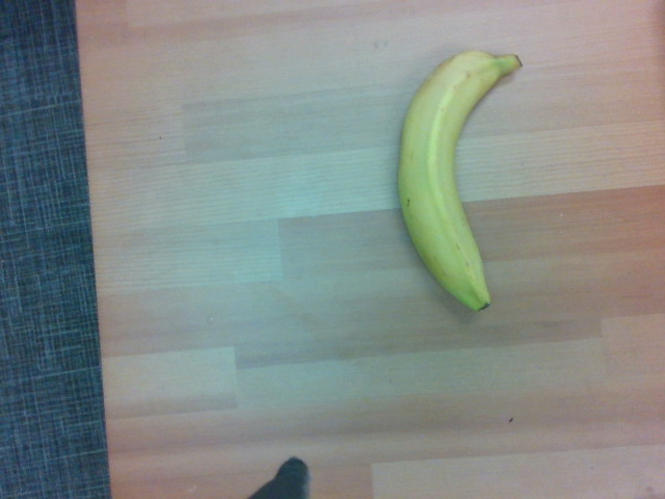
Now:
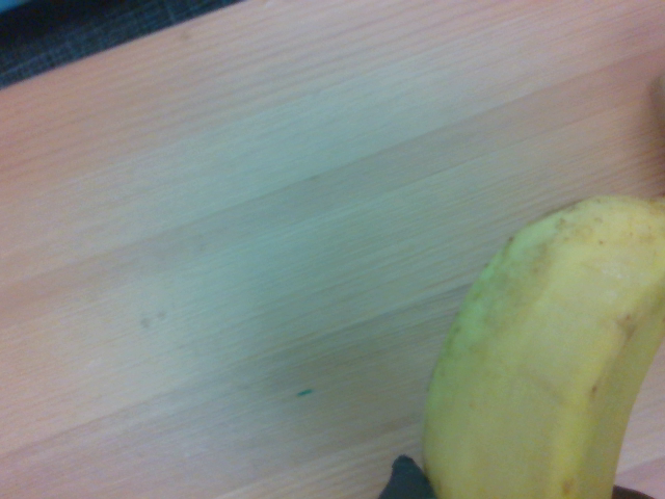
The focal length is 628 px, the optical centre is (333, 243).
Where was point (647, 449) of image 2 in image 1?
[632, 165]
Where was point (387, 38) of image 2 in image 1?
out of view
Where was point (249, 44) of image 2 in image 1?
out of view
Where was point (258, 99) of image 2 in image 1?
out of view
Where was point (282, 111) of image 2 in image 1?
out of view
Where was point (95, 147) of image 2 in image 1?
out of view
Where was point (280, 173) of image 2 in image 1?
out of view
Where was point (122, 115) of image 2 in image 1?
out of view
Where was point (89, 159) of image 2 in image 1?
out of view
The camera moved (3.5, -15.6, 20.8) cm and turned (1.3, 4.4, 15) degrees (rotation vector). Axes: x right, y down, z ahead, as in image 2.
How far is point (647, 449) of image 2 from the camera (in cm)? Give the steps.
In image 1: (632, 165)
Lens distortion: small
With the camera's turn undone = (632, 165) rotated by (-1.3, -4.4, -15) degrees = (547, 116)
Parallax in y = 116 - 449 = -333 px
Pixels from centre = 116 - 243 = -127 px
Depth = (focal length * move down - pixels from centre * move ahead) / parallax = (628 * (-15.6) - (-127) * 20.8) / (-333) = (-9796.8 - (-2641.6)) / (-333) = -7155.2 / (-333) = 21.5 cm
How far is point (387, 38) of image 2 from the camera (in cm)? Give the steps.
In image 1: out of view, so can't triangulate
Estimated depth ~ 22.5 cm
